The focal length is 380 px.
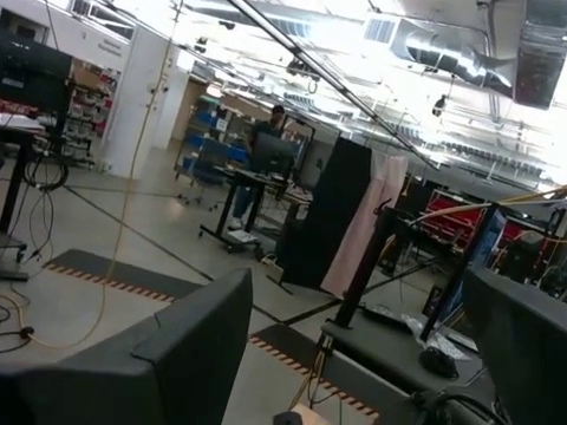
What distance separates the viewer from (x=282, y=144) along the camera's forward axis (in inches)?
183.96

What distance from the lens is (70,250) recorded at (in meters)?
3.410

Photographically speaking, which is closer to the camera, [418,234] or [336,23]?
[418,234]

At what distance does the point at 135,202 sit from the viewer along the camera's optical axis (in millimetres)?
5323

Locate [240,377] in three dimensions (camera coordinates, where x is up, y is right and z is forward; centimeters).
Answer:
(-103.6, -26.5, 242.7)

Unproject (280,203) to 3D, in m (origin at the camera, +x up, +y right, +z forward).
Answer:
(0.126, -0.027, 5.574)

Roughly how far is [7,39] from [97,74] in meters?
3.466

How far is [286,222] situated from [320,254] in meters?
0.911

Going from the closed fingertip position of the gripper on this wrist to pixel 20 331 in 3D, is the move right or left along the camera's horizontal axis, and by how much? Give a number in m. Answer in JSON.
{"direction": "left", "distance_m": 1.449}

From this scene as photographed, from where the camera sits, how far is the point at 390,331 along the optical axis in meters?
1.246

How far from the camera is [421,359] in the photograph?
1.096 meters

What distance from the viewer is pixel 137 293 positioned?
120.93 inches

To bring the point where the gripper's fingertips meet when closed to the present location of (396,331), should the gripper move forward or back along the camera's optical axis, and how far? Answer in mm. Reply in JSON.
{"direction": "forward", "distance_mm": 1155}

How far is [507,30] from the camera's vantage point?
126.11 inches

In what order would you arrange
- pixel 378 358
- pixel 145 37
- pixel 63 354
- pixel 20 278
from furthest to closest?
pixel 145 37, pixel 20 278, pixel 63 354, pixel 378 358

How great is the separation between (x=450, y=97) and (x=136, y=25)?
443.0 cm

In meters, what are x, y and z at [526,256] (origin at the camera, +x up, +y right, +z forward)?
(-0.395, 2.161, 3.178)

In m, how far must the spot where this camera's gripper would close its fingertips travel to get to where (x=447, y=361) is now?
1.151

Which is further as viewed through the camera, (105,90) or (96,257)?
(105,90)

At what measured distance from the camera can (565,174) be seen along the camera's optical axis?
4113 millimetres

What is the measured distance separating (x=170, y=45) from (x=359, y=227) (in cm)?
385.6

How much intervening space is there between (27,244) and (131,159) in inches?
124.89

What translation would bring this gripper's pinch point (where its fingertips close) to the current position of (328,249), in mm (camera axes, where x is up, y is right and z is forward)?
(-376, 469, 3932)

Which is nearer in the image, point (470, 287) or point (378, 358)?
point (470, 287)

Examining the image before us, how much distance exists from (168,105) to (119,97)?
2.163ft

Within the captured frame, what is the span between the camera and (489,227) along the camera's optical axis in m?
1.001

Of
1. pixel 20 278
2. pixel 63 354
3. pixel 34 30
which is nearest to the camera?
pixel 63 354
